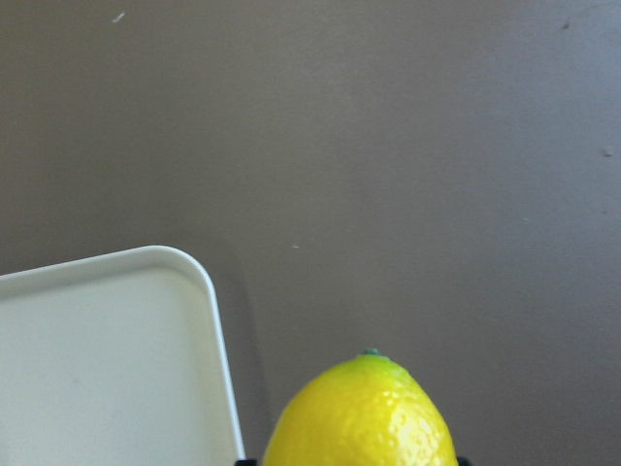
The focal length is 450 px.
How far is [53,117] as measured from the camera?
0.285 m

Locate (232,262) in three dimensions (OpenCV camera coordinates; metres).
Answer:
(-0.047, 0.018, 0.264)

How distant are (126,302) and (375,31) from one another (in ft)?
0.767

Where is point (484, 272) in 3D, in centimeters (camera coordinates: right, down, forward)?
(10.2, 2.4, 26.5)

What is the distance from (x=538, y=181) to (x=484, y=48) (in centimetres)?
9.7

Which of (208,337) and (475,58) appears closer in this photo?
(208,337)

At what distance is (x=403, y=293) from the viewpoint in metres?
0.262

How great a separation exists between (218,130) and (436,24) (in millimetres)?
163

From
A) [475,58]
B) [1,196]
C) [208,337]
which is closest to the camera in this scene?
[208,337]

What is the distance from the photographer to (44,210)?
0.271 m

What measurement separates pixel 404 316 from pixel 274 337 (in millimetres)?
76

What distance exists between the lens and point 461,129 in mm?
286

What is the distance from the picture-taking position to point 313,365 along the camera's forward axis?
0.252 meters

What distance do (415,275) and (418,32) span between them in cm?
16.4

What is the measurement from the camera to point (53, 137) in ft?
0.925

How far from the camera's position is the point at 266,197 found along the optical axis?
0.274 metres

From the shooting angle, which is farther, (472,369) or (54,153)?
(54,153)

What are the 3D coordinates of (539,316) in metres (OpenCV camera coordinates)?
(0.132, 0.049, 0.260)

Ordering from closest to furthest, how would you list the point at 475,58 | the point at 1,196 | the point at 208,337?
the point at 208,337 < the point at 1,196 < the point at 475,58

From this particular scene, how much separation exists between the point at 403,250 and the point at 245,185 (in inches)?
4.08

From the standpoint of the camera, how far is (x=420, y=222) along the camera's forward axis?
0.891 ft

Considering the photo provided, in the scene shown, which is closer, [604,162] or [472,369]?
[472,369]

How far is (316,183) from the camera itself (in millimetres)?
277
